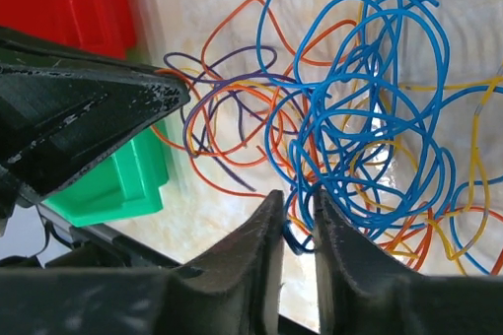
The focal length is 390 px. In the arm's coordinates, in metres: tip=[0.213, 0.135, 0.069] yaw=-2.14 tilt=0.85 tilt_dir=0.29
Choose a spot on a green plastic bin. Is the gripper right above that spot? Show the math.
Green plastic bin: pixel (118, 189)
Going straight down, the gripper lands at: (355, 165)
Offset right in the picture ≈ -0.234 m
Offset up in the picture ≈ -0.088 m
Picture right, in the arm's axes = (cos(yaw), sin(yaw)) = (cos(-2.14), sin(-2.14)) = (-0.539, -0.842)
Picture up, in the arm's axes = (-sin(yaw), cos(yaw)) = (0.842, -0.539)
Move = offset right × picture right + offset up × picture up = -0.234 × (-0.539, -0.842) + (-0.088) × (0.842, -0.539) = (0.052, 0.244) m
Goal = tip + move = (0.213, 0.135) + (0.052, 0.244) = (0.265, 0.379) m
Length of the move = √(0.052² + 0.244²) = 0.249 m
Lined up (within 0.02 m)? 0.249 ≥ 0.02, so no
